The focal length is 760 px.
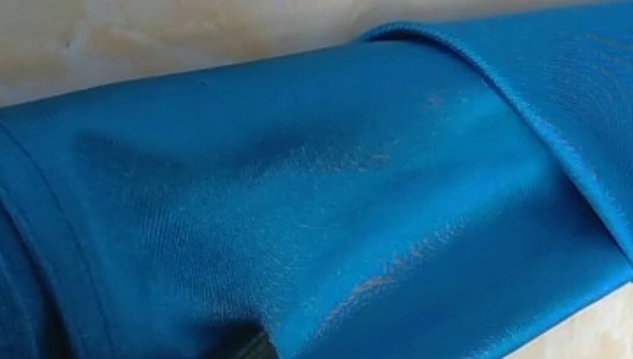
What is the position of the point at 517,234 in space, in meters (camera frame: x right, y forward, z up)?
(0.047, 0.175, -0.013)

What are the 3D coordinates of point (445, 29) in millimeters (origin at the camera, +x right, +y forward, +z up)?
(27, 159, 31)

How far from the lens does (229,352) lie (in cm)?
12.7

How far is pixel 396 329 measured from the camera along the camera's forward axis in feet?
0.505

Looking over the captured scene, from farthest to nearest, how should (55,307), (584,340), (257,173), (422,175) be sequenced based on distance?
(584,340) → (422,175) → (257,173) → (55,307)

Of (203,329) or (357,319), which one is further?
(357,319)

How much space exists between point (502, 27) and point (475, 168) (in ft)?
0.109

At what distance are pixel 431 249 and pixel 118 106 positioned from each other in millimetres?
69

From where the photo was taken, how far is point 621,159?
0.642 feet

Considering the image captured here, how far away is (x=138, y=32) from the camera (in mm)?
128

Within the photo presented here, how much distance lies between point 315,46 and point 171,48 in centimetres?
3.1

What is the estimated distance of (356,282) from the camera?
144 mm

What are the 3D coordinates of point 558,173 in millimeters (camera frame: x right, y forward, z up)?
(59, 180, 2)

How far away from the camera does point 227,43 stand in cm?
13.9

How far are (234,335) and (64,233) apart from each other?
0.109 feet

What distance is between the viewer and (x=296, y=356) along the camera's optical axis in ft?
0.454

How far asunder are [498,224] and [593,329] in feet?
0.418

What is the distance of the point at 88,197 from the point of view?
0.110 metres

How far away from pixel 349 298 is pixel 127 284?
0.147 ft

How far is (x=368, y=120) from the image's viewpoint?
5.55 inches

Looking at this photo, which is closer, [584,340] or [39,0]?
[39,0]

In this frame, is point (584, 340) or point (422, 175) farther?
point (584, 340)

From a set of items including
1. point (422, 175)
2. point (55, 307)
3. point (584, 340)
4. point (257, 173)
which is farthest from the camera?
point (584, 340)
